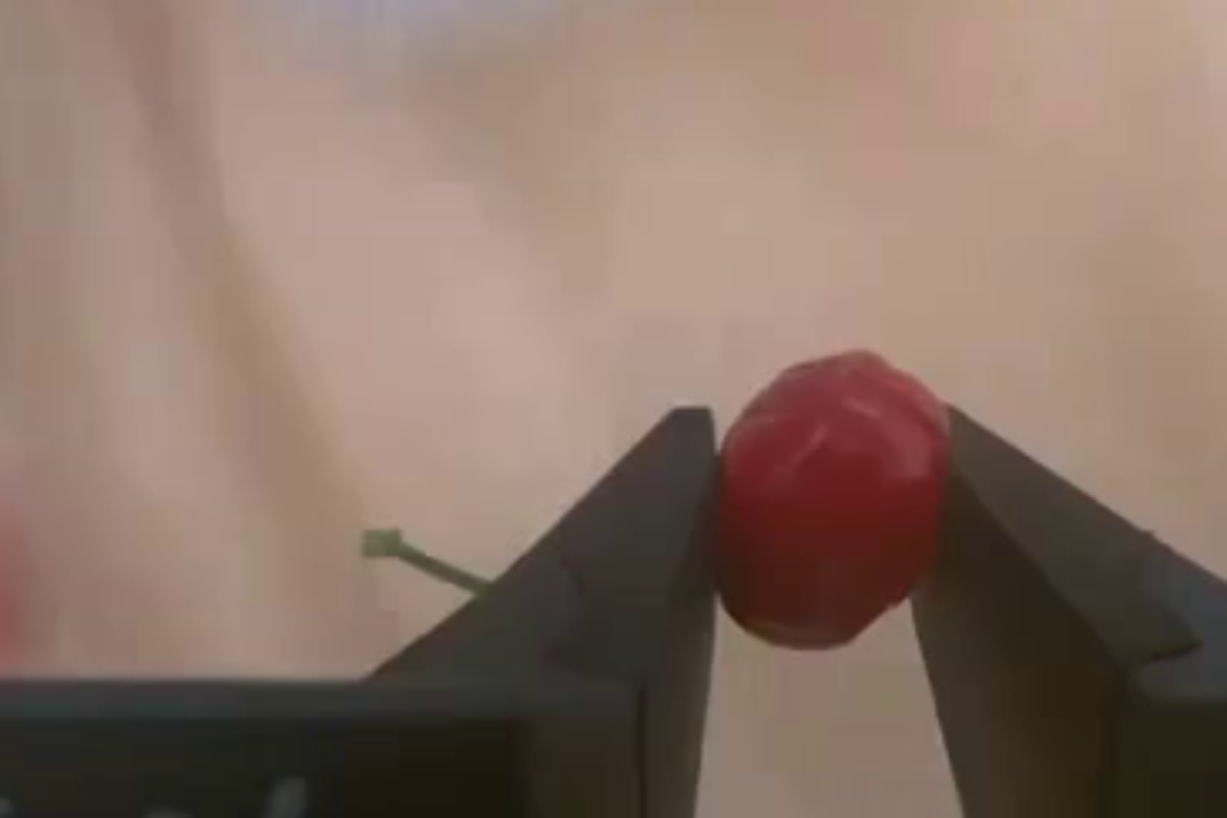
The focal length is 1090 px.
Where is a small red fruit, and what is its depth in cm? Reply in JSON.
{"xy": [836, 450], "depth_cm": 8.8}
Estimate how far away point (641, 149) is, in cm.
20.2
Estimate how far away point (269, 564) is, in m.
0.185
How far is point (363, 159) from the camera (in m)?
0.204
